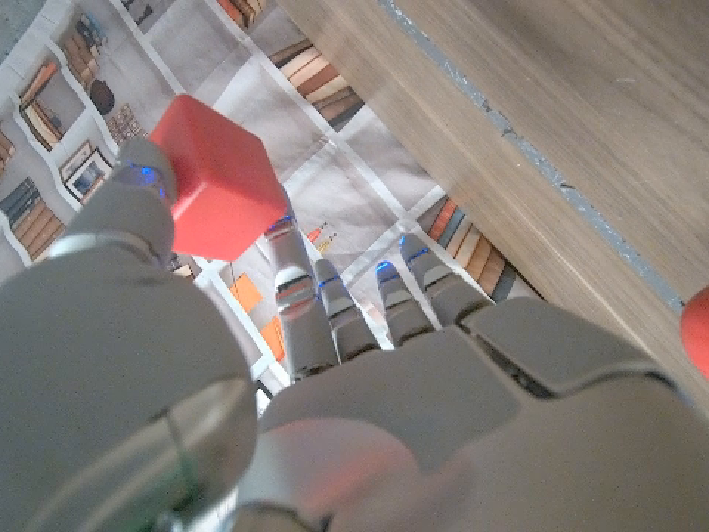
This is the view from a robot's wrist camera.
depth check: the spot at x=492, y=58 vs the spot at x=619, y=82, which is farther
the spot at x=492, y=58
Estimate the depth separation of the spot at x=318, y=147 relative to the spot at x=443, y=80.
Looks like 11 inches.
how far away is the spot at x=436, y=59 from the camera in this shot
I'd estimate 11 inches.
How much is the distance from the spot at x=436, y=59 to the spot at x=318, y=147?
The distance is about 13 inches.
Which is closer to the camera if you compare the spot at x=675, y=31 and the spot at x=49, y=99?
It looks like the spot at x=675, y=31 is nearer.
